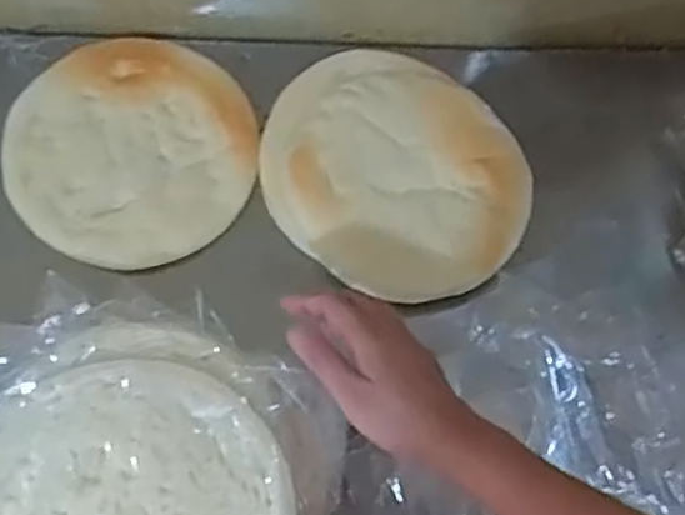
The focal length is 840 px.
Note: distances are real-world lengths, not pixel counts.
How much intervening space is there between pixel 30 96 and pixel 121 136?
3.27 inches

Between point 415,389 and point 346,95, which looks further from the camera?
point 346,95

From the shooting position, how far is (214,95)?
71.7cm

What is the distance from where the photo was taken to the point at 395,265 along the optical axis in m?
0.671

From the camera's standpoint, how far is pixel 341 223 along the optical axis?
66.9cm

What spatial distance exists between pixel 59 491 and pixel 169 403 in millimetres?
83

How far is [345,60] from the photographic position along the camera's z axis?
0.737m

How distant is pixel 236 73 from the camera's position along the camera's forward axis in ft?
2.505

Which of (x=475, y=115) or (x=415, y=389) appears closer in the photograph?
(x=415, y=389)

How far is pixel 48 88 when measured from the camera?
71.0 centimetres

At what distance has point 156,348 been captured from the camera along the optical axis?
552 mm

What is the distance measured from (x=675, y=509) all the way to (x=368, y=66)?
0.435 m

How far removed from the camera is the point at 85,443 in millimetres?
527

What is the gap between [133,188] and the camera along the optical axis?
0.692 m

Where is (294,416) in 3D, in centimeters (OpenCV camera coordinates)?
(-3.2, 10.7, 56.4)

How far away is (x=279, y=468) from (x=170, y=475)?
0.217 feet

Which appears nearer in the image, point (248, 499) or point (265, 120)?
point (248, 499)

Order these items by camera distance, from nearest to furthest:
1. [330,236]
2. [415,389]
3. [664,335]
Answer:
[415,389], [330,236], [664,335]

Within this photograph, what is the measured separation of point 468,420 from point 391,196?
25.9cm

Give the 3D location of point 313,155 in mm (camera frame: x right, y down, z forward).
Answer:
(-24, -83, 687)

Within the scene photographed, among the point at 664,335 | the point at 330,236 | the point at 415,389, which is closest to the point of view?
the point at 415,389

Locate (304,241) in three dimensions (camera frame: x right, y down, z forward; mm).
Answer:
(-30, -12, 669)

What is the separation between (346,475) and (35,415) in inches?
8.49
